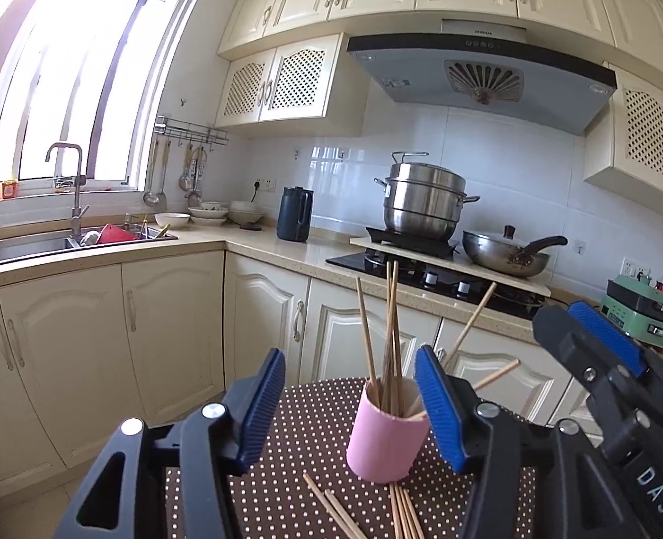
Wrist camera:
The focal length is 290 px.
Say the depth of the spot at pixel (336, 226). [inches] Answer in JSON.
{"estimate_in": 58.5}
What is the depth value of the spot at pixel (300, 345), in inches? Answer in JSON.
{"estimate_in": 36.8}
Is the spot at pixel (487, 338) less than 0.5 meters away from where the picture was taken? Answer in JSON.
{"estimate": false}
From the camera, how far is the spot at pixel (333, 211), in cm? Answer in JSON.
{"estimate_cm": 148.6}
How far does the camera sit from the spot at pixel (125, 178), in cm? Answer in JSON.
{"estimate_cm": 114.1}
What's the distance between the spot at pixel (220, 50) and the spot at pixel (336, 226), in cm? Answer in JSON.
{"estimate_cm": 123.5}
